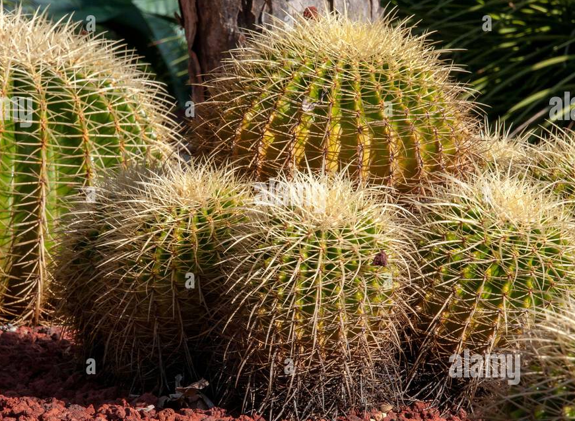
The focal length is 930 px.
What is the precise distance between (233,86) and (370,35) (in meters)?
0.51

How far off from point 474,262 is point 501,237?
0.11 metres

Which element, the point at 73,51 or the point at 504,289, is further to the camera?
the point at 73,51

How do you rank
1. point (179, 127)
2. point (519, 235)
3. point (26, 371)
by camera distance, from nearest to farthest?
point (519, 235), point (26, 371), point (179, 127)

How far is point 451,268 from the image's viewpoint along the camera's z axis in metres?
2.94

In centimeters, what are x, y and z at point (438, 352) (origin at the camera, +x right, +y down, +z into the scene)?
(49, 46, 304)

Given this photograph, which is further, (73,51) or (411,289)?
(73,51)

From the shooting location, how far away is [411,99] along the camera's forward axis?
3.15m

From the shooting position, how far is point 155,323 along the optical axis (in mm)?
3030

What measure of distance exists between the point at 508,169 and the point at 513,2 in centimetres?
376

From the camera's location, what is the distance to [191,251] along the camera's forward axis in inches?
117

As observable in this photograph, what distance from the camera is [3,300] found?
388 cm

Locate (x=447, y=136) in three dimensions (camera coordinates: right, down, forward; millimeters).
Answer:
(557, -258, 3244)

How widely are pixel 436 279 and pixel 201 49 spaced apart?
185cm

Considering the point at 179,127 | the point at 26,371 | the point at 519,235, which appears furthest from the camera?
the point at 179,127

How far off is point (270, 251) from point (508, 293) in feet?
2.53

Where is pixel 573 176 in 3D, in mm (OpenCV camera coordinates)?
(1036, -123, 3381)

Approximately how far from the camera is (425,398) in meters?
3.12

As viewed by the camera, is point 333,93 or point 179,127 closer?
point 333,93

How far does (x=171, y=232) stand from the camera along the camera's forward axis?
9.71 ft

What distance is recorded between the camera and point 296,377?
289 centimetres

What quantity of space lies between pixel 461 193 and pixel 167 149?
5.12ft

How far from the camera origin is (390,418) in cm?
300
